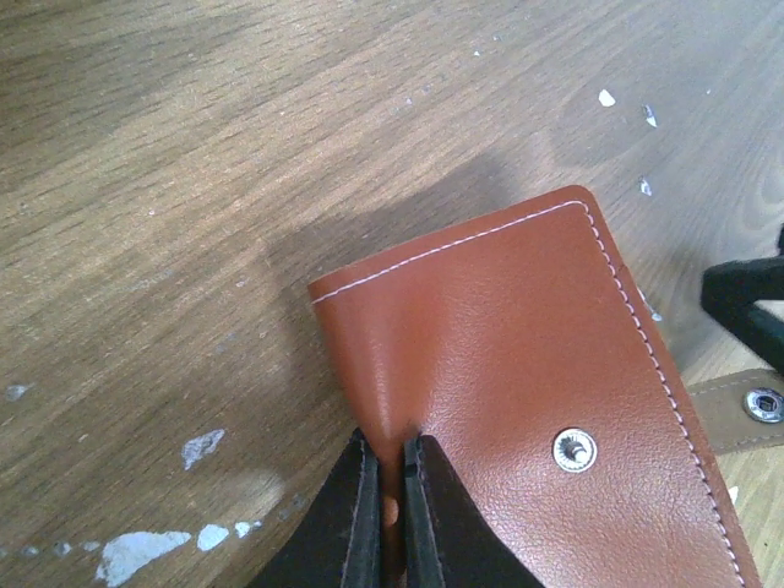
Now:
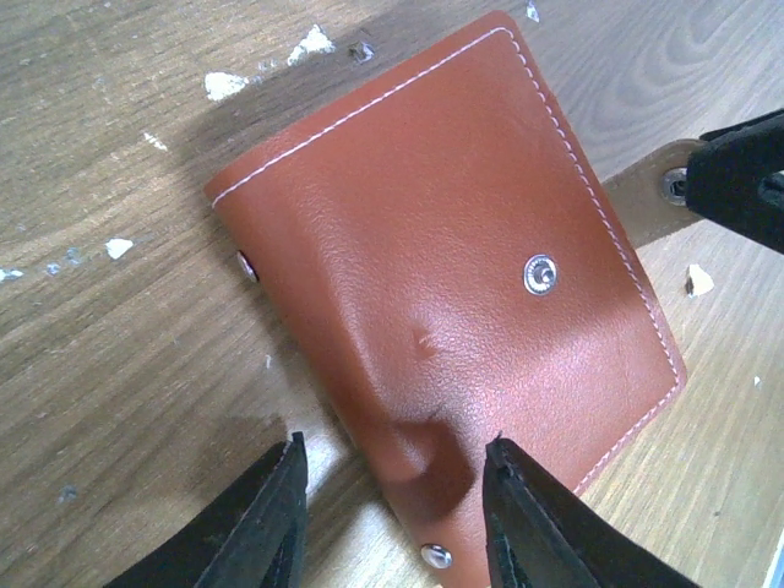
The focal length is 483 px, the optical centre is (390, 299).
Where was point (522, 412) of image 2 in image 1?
out of view
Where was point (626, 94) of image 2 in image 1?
[729, 245]
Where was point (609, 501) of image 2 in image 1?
out of view
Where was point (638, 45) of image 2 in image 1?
[737, 194]
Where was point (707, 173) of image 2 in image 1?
moved
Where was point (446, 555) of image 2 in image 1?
out of view
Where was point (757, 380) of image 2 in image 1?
out of view
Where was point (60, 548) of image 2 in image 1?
out of view
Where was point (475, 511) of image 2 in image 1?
out of view
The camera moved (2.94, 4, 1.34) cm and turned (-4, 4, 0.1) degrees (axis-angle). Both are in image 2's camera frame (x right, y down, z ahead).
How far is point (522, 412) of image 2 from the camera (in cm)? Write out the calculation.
Same point in image 1: out of view, so can't triangulate
Depth by eye ~ 10.3 cm
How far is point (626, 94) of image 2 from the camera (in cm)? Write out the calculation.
Same point in image 1: (729, 245)
Lens distortion: small
With the camera's turn undone = (729, 245) rotated by (4, -4, -0.1) degrees = (684, 213)
Disparity in y = 213 - 94 = 119 px
Pixels from centre = 213 - 299 = -86 px
Depth = (focal length * move down - pixels from centre * move ahead) / disparity = (483 * 4 - (-86) * 1.34) / 119 = (1932 - (-115.24)) / 119 = 2047.24 / 119 = 17.2 cm
